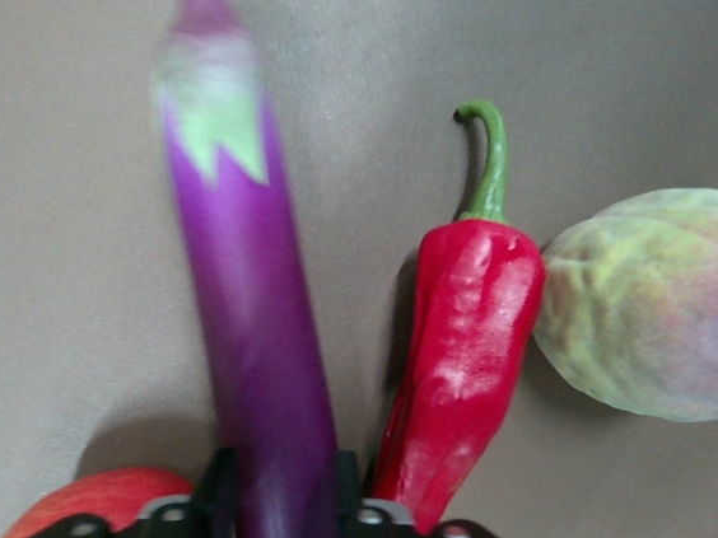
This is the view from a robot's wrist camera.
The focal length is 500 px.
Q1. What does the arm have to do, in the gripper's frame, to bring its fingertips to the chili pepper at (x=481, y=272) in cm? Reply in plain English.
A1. 6.3 cm right, 7.5 cm up and 0.3 cm back to reach the chili pepper.

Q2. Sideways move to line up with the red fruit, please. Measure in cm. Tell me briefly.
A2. 4.8 cm left, more or less.

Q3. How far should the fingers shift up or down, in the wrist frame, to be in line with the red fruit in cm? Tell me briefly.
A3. Moving 1.0 cm up aligns it.

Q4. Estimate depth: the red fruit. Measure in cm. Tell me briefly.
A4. It's about 14.4 cm away.

